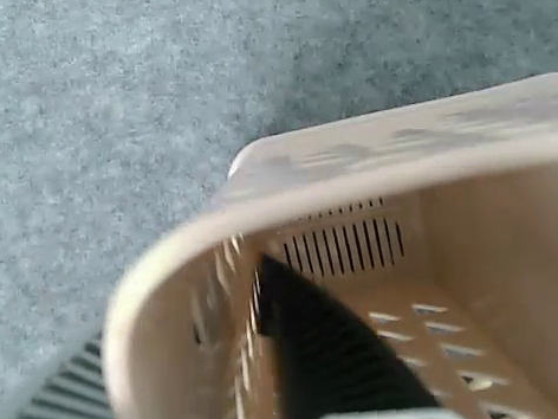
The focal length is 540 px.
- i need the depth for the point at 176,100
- 20.7 cm
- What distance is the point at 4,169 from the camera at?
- 21.4 cm
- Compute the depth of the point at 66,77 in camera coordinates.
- 20.8 cm
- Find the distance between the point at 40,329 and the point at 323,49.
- 16.4 cm
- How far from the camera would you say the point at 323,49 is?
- 20.2 cm
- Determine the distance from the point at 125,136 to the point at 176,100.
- 2.5 cm
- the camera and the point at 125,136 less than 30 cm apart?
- yep
